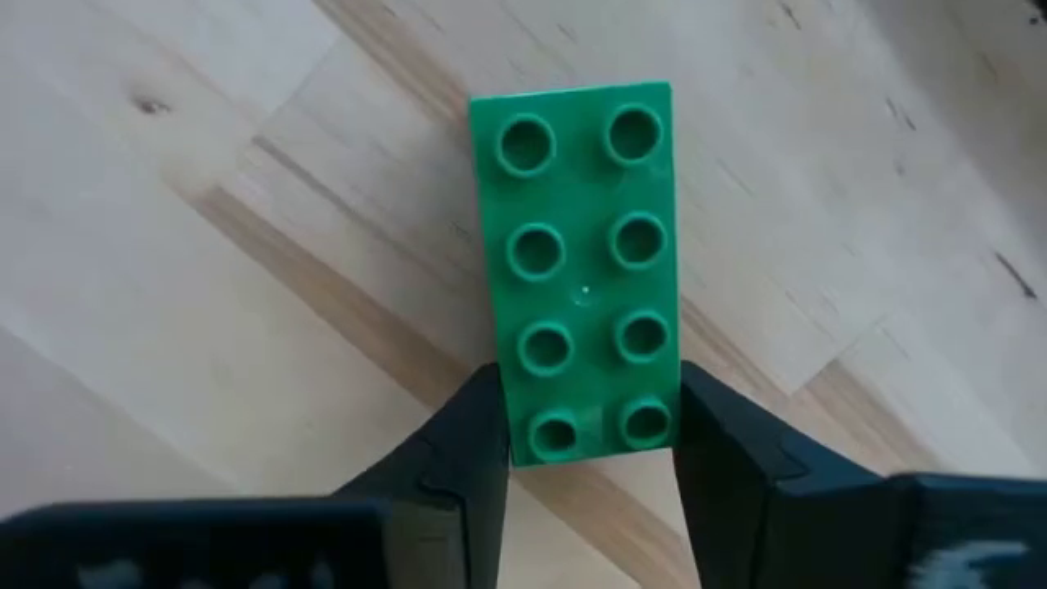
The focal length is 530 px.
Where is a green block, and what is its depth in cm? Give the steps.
Location: (573, 146)
Edge pixels: (568, 91), (602, 454)
Span in pixels = sqrt((602 - 568)^2 + (454 - 91)^2) = 365 px
Real span ≈ 5.8 cm
Distance = focal length * real span / span in pixels = 530 * 5.8 / 365 = 8.4 cm
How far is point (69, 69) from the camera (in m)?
0.09
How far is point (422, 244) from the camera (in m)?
0.10
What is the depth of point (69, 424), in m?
0.11
